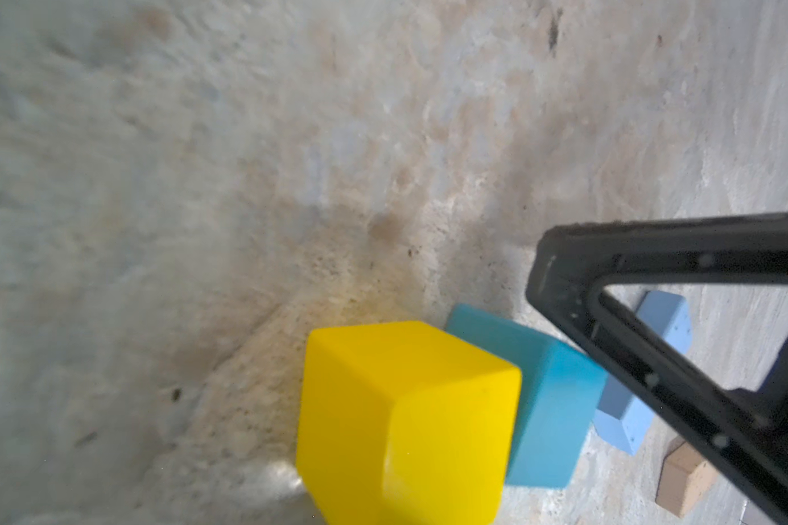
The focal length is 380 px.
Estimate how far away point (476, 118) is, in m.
0.094
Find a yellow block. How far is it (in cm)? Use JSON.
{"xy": [409, 400], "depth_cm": 5.6}
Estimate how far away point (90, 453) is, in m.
0.058
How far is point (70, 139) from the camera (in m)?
0.051
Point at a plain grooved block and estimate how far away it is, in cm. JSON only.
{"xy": [689, 475], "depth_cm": 22.2}
